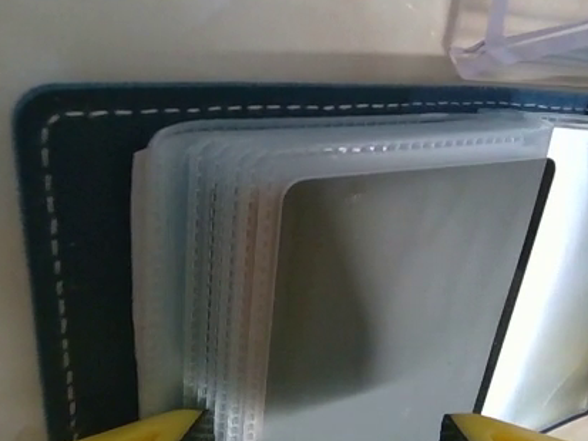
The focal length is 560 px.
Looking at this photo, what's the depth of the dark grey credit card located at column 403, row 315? 9.4 cm, roughly.
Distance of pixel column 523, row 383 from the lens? Around 13.7 cm.
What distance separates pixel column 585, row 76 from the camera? Roughly 11.6 cm from the viewpoint.
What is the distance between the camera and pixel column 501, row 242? It's 9.9 cm away.
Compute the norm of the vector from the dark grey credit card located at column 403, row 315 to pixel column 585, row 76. That's roughly 6.8 cm.
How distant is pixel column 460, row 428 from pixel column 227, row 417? Estimated: 3.6 cm.
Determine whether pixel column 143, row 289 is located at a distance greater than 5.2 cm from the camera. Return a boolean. True
